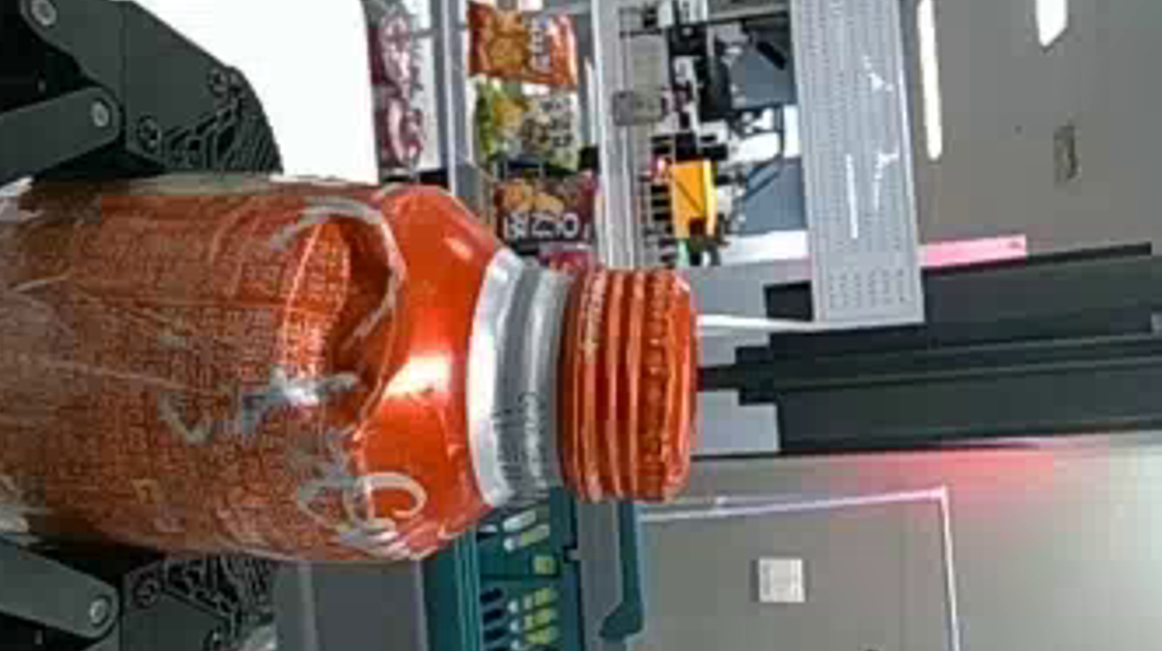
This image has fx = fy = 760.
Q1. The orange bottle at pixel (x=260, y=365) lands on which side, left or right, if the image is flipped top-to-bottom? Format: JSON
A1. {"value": "left"}

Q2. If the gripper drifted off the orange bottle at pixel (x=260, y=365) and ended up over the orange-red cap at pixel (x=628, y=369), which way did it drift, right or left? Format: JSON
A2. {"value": "right"}

